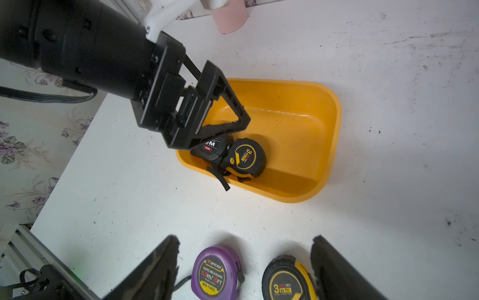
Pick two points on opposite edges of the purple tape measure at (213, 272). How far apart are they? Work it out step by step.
True size ≈ 7.0 cm
Opposite edges: (192, 272), (242, 272)
Size in pixels = 242 - 192 = 50 px
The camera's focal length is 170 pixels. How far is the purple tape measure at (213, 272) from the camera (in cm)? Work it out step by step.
Depth = focal length × true size / size in pixels = 170 × 7.0 / 50 = 23.8 cm
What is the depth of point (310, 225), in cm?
23.6
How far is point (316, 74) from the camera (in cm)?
31.8
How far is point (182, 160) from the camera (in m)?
0.267
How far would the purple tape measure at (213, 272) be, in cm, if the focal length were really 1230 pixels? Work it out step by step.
Depth = focal length × true size / size in pixels = 1230 × 7.0 / 50 = 172.2 cm
